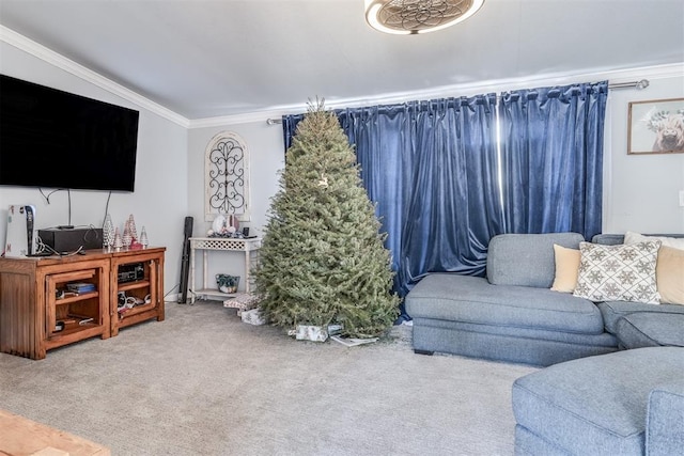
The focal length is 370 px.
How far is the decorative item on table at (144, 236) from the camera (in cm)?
343.2
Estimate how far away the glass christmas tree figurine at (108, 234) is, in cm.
320.3
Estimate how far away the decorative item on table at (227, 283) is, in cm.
410.5
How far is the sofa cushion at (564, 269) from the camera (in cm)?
265.0
